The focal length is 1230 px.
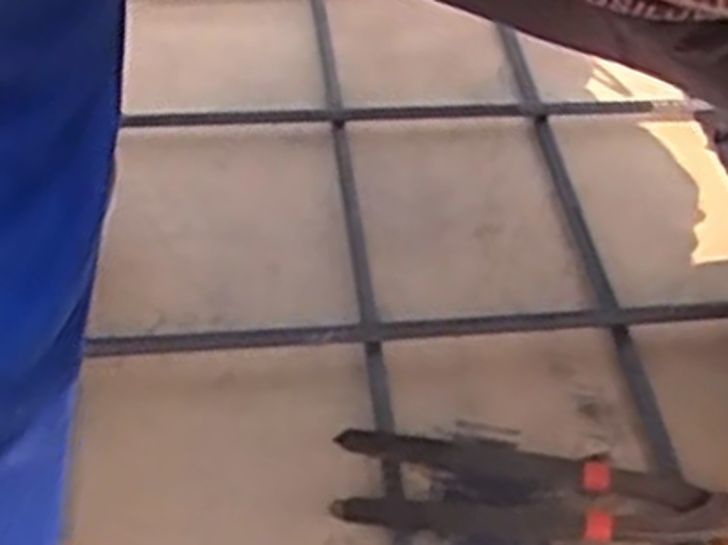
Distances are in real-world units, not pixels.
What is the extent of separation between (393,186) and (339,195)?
36 millimetres

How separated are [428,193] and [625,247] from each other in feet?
0.425

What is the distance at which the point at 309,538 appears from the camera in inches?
23.72

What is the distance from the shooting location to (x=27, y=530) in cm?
37.8

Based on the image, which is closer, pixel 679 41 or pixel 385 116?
pixel 679 41

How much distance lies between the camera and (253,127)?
820 mm

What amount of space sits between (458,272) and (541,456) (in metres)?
0.139

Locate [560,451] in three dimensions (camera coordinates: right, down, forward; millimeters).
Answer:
(105, 95, 650)

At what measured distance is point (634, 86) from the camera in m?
0.870

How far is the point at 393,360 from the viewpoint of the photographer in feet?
2.227

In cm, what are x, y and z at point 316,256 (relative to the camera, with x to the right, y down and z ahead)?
(-2.9, -1.0, 75.6)

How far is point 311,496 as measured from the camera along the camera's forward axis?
2.036 feet

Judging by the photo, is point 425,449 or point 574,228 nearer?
point 425,449

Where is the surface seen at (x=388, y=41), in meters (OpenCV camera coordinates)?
(0.019, -0.175, 0.921)

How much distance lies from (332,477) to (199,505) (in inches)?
2.62

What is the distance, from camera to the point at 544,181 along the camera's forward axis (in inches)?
31.89

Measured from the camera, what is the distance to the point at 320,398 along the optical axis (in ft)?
2.178

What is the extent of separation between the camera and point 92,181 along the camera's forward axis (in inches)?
14.19

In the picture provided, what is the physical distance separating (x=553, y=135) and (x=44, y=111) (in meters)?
0.525

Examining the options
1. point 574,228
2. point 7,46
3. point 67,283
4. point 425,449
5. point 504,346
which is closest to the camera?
point 7,46

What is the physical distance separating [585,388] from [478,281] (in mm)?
100

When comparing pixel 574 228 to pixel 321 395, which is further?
pixel 574 228

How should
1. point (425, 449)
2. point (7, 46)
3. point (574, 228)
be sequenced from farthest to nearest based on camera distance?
1. point (574, 228)
2. point (425, 449)
3. point (7, 46)
